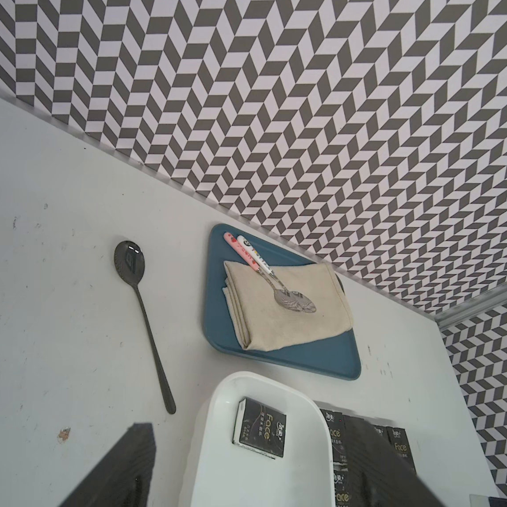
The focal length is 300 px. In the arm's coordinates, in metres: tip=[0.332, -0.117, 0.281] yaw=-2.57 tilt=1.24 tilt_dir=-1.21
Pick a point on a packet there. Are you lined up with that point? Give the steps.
Packet there: at (260, 428)
Going straight down, the gripper lands at: (75, 487)
Error right in the picture ≈ 0.187 m
Error up in the picture ≈ 0.060 m
Picture right, in the arm's axes = (cos(yaw), sin(yaw)) = (cos(-2.57), sin(-2.57)) = (-0.841, -0.541)
Picture up, in the arm's axes = (-sin(yaw), cos(yaw)) = (0.541, -0.841)
Move = error right × picture right + error up × picture up = 0.187 × (-0.841, -0.541) + 0.060 × (0.541, -0.841) = (-0.125, -0.152) m
New position = tip + move = (0.332, -0.117) + (-0.125, -0.152) = (0.207, -0.269) m
Length of the move = √((-0.125)² + (-0.152)²) = 0.197 m
Lined up (within 0.02 m)? 0.197 ≥ 0.02, so no
